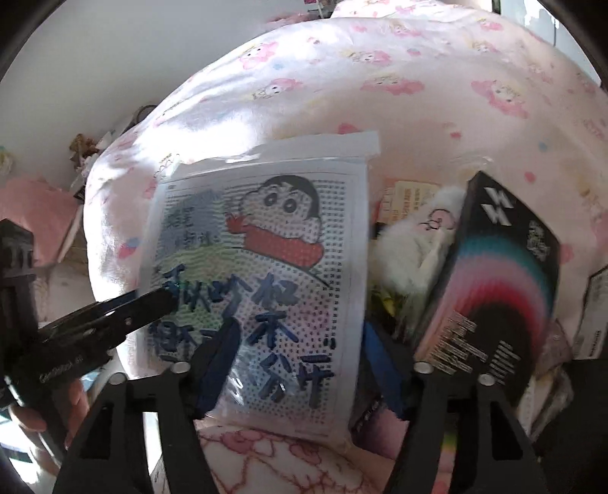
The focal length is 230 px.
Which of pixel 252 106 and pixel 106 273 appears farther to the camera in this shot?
pixel 252 106

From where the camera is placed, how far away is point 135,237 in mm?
206

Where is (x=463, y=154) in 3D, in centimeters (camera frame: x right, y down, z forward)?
(15.5, -10.1, 16.6)

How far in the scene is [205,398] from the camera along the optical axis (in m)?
0.066

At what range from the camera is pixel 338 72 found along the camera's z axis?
10.40 inches

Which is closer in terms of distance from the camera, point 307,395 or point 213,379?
point 213,379

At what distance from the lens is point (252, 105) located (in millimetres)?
245

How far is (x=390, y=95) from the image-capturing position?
0.198 m

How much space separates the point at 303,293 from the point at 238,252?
0.044 metres

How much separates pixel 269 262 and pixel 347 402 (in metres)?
0.083

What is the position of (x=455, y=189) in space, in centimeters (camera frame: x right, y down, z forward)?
(12.4, -5.6, 15.2)

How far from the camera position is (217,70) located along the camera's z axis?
1.014 ft

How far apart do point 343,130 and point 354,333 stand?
0.176 m

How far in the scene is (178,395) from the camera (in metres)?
0.058

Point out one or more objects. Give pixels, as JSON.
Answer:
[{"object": "black box", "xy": [490, 304]}, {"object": "white plush toy", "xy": [414, 247]}]

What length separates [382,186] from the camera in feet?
0.581

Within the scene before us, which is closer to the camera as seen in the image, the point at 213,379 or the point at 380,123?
the point at 213,379

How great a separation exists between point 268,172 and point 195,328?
0.343ft
